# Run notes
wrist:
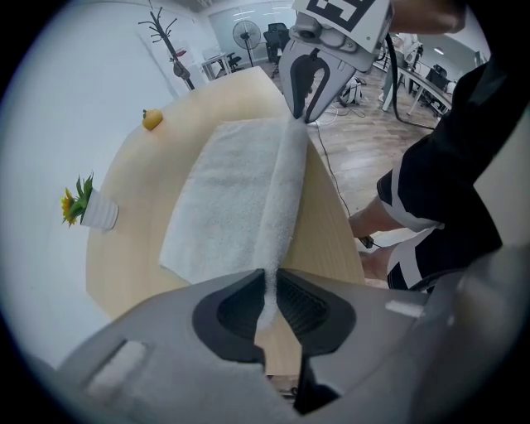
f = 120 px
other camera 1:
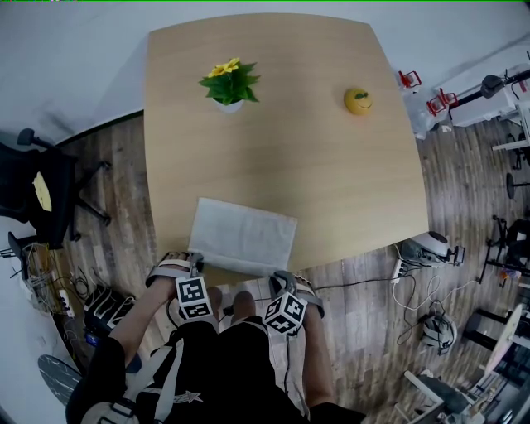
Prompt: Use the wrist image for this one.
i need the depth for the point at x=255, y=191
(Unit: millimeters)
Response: Maybe 165 millimeters.

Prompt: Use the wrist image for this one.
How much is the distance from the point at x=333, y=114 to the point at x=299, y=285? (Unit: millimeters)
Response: Around 1928 millimeters, point to point.

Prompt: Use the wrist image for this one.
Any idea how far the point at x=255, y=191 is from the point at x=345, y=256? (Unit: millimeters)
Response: Estimated: 136 millimeters.

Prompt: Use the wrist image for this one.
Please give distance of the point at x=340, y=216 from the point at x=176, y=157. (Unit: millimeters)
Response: 336 millimeters

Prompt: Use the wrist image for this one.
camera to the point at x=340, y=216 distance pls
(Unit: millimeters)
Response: Roughly 139 millimeters from the viewpoint.

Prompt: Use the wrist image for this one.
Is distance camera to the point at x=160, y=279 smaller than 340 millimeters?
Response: yes

